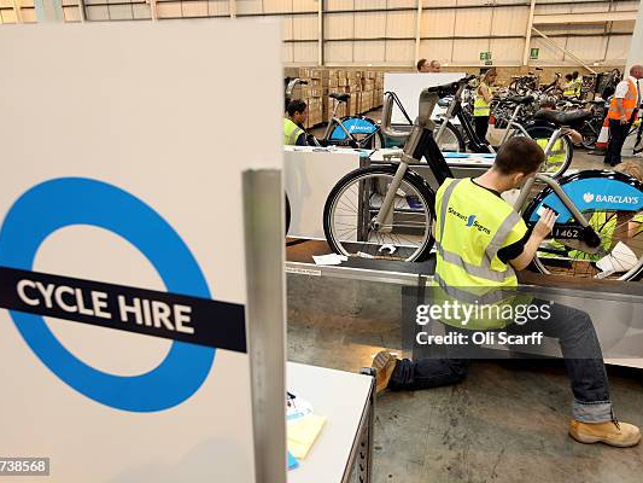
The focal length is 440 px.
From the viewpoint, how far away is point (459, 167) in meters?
3.28

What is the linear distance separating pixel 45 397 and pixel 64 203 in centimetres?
31

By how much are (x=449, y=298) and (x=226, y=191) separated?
1919 millimetres

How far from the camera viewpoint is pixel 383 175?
284 centimetres

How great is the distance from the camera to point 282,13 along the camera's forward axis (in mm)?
16696

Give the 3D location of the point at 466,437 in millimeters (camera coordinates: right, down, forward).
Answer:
(668, 903, 2019)

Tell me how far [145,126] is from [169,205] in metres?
0.08

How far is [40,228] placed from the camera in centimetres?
54

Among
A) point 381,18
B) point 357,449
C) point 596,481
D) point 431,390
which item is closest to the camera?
point 357,449

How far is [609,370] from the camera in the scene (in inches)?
97.0

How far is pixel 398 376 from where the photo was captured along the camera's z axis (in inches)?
89.0

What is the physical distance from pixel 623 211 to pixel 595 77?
12917mm

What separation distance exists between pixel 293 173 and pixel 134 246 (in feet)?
9.34

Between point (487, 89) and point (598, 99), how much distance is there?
317 cm

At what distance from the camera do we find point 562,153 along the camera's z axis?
457 cm

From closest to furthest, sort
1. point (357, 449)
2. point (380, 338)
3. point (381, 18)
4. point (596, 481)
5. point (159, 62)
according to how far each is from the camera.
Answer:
point (159, 62) → point (357, 449) → point (596, 481) → point (380, 338) → point (381, 18)

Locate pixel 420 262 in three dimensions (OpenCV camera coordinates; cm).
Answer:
(62, 13, 274)

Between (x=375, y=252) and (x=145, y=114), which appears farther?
(x=375, y=252)

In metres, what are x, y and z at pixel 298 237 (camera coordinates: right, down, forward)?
(-0.17, -0.03, 3.41)

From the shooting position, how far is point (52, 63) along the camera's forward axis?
0.46 m

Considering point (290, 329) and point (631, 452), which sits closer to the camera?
point (631, 452)

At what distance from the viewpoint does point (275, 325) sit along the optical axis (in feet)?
1.53

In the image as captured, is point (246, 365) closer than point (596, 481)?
Yes
